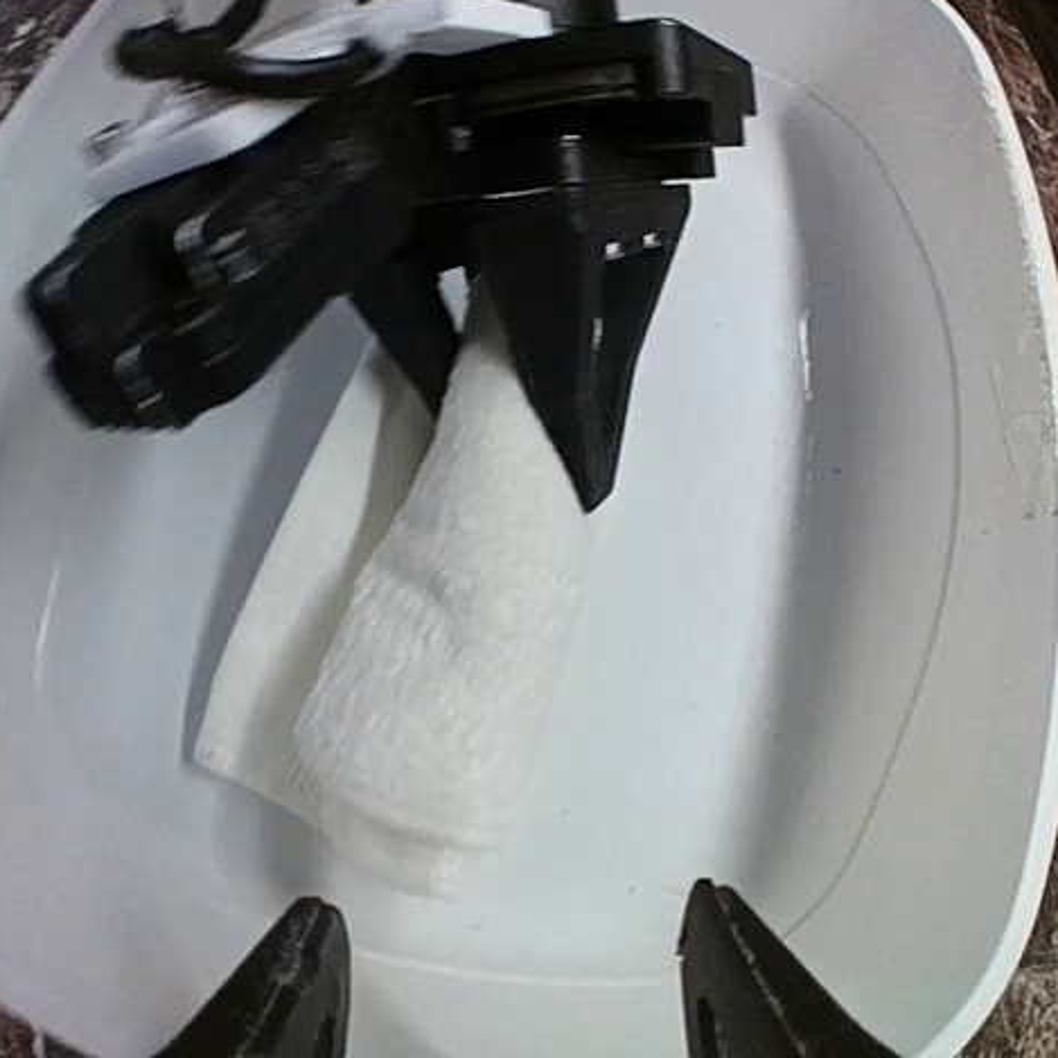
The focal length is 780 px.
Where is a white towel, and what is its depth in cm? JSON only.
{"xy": [418, 729], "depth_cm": 14.9}
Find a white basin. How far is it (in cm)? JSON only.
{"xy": [815, 709], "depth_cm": 20.3}
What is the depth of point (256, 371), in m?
0.09
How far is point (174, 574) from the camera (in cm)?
21.0
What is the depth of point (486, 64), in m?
0.12
